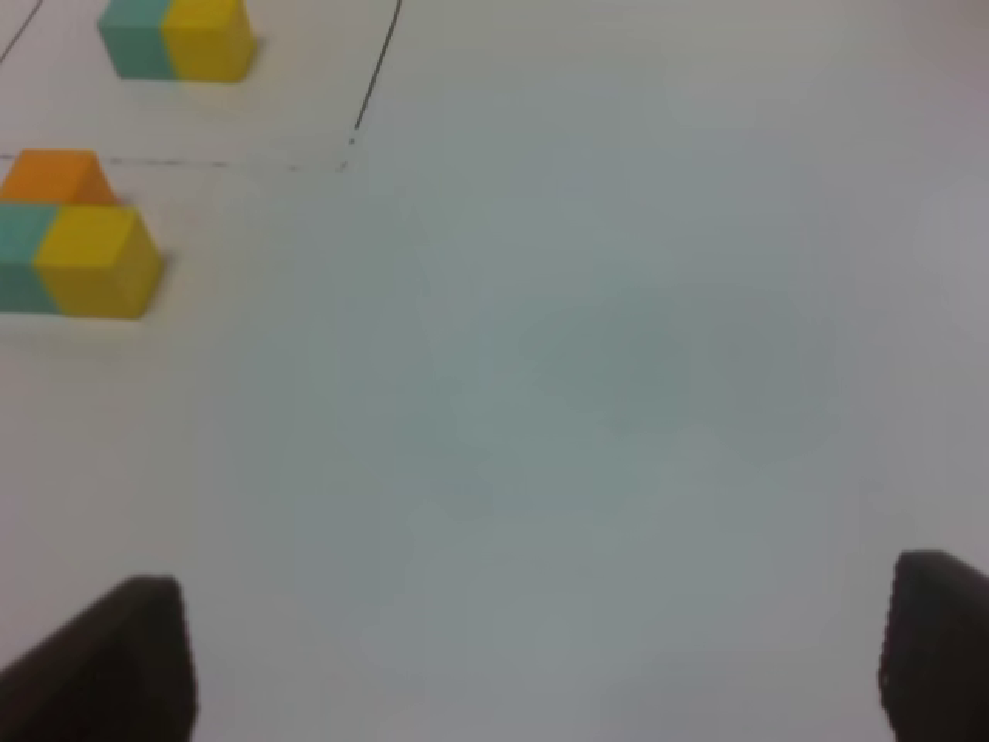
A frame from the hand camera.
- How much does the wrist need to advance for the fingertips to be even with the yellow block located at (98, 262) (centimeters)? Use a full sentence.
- Only counting the approach direction, the yellow block located at (98, 262) is forward of the fingertip plane by 29.1 cm.
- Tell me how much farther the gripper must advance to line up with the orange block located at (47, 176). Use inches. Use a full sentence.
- Along the tool axis, the orange block located at (47, 176) sits beyond the tool tip by 13.6 in.
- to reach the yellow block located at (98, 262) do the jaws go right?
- no
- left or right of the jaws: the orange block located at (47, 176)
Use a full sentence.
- Relative to the end effector, the orange block located at (47, 176) falls on the left.
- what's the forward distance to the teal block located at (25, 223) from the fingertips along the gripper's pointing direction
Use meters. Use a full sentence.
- Looking down the gripper's axis, the fingertips are behind the teal block located at (25, 223) by 0.313 m.
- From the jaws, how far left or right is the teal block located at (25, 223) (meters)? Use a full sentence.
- Lining my fingers up with the teal block located at (25, 223) takes a sideways move of 0.210 m to the left.
